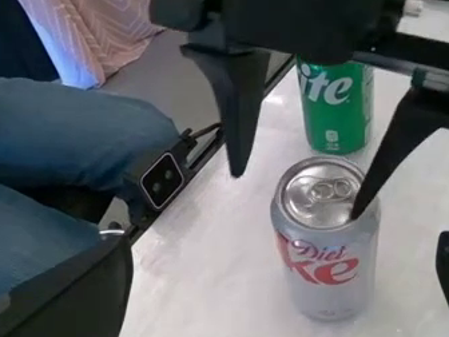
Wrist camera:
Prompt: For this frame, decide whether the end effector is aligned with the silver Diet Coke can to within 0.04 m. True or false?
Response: false

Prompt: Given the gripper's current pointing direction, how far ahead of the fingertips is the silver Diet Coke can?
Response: About 0.119 m.

